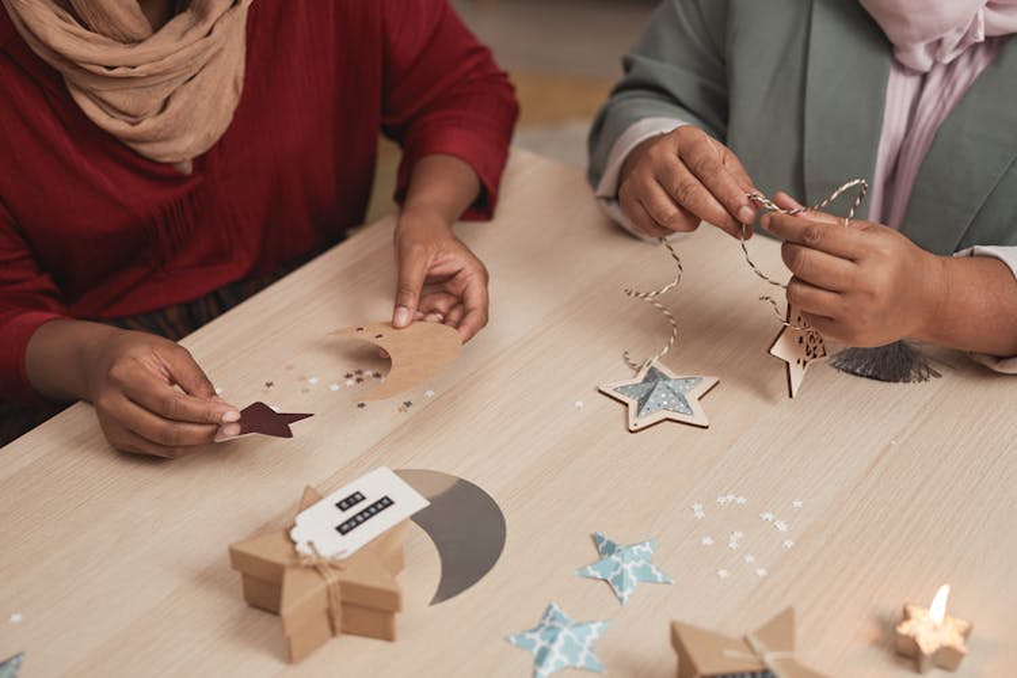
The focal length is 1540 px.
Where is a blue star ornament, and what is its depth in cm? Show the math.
Position in the image: (662, 396)
Endpoints: (601, 392), (715, 385)
Size in the image = sqrt((715 - 601)^2 + (392 - 385)^2) = 114 px
Actual size: about 8.4 cm
Distance = focal length * actual size / size in the image = 1540 * 8.4 / 114 = 113.5 cm
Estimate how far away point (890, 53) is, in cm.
122.2
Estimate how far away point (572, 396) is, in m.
1.145
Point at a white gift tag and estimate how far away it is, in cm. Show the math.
Position in the image: (355, 514)
Endpoints: (294, 543), (412, 488)
Size in the image = sqrt((412 - 294)^2 + (543 - 488)^2) = 130 px
Actual size: about 8.3 cm
Distance = focal length * actual size / size in the image = 1540 * 8.3 / 130 = 98.3 cm
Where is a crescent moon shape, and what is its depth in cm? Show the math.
Position in the image: (459, 528)
Endpoints: (438, 471), (476, 582)
Size in the image = sqrt((476 - 438)^2 + (582 - 471)^2) = 117 px
Actual size: about 7.9 cm
Distance = focal length * actual size / size in the image = 1540 * 7.9 / 117 = 104.0 cm
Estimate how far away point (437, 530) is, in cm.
103.1
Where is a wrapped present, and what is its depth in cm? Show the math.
Position in the image: (323, 586)
Endpoints: (233, 568), (400, 597)
Size in the image = sqrt((400 - 233)^2 + (597 - 568)^2) = 169 px
Actual size: about 10.4 cm
Distance = focal length * actual size / size in the image = 1540 * 10.4 / 169 = 94.8 cm
